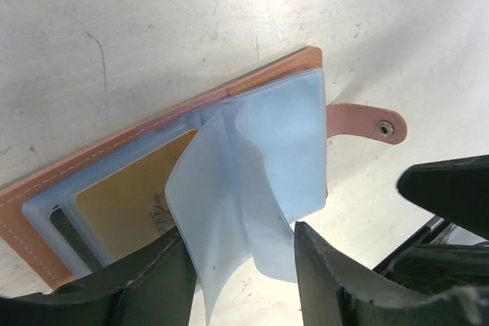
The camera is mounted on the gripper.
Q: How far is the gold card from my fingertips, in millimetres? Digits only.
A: 53
